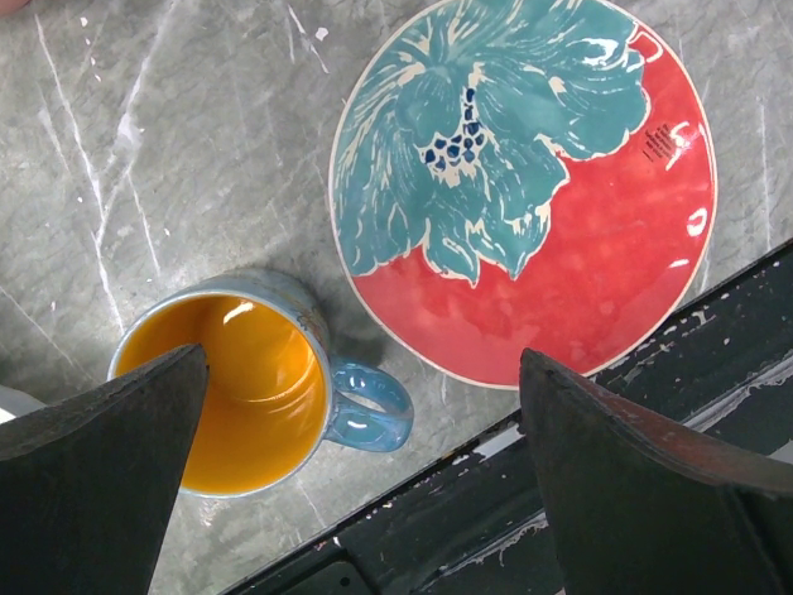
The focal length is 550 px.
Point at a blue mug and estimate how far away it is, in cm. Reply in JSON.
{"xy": [255, 444], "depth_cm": 24.6}
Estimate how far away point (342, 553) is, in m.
0.34
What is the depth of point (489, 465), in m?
0.35
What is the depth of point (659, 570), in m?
0.07
